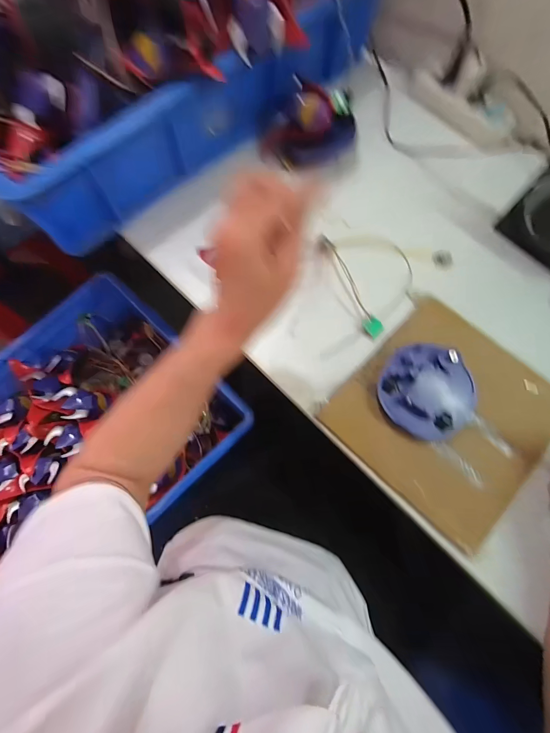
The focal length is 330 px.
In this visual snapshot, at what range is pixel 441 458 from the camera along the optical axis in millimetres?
366

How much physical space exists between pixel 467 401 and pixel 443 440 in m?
0.05

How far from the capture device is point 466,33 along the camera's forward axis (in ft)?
1.49

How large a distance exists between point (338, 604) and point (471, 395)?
27.9cm

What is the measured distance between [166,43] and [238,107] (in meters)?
0.12

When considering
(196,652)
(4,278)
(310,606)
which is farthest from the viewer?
(4,278)

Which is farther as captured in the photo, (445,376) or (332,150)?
(332,150)

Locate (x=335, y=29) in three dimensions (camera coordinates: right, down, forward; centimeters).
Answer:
(8.7, -48.2, 46.5)

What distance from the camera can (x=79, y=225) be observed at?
0.41 m

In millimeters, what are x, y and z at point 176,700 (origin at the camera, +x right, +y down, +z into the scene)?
(-46, 155, 151)

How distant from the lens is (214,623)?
0.645ft

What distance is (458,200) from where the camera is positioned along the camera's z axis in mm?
457

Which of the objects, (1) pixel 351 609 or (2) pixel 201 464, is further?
(2) pixel 201 464

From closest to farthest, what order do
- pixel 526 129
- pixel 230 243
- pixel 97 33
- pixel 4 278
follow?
pixel 230 243
pixel 97 33
pixel 526 129
pixel 4 278

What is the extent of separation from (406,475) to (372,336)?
170 mm

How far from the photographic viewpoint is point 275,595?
0.826 feet

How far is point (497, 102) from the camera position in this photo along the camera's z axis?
1.632 feet

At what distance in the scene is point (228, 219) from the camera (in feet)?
0.76

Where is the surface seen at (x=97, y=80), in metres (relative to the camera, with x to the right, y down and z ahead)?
(-0.202, -0.325, 0.369)

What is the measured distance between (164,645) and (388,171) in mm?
593

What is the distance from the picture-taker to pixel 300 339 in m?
0.42

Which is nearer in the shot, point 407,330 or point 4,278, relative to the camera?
point 407,330

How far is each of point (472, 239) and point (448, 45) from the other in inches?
11.73
